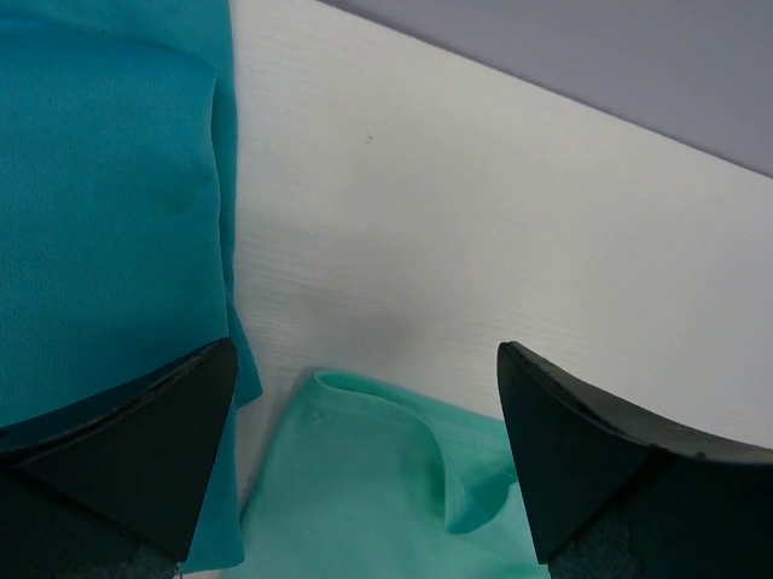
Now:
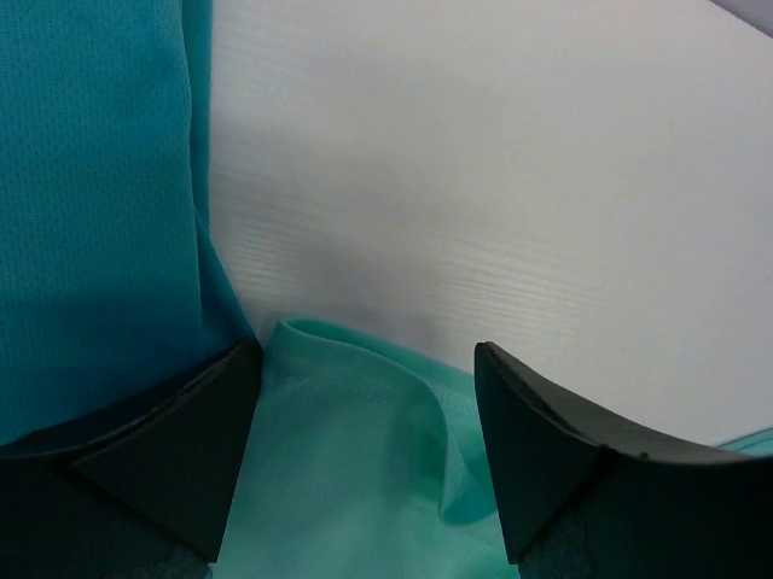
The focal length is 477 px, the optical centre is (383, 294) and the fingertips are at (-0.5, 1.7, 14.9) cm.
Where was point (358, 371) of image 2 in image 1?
[372, 414]
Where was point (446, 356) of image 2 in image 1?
[448, 397]
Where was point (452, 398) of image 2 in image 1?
[454, 431]
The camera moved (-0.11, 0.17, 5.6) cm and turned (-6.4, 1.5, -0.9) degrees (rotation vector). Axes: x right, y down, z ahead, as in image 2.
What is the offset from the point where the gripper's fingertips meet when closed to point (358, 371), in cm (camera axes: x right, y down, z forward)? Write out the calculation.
Match in image 1: (372, 414)
Lens distortion: small, but the shift is too small to rely on once the turn is undone
Estimated depth ≈ 16.2 cm
Right of the camera = (x - centre x) × depth / focal length = (358 - 383) × 16.2 / 477 = -0.8 cm
Down from the camera = (y - centre y) × depth / focal length = (371 - 294) × 16.2 / 477 = 2.6 cm
From the fingertips = (right, down, depth) - fingertips = (-0.8, 2.6, 16.2) - (-0.5, 1.7, 14.9) = (-0.3, 0.9, 1.3) cm
Between the fingers? maybe
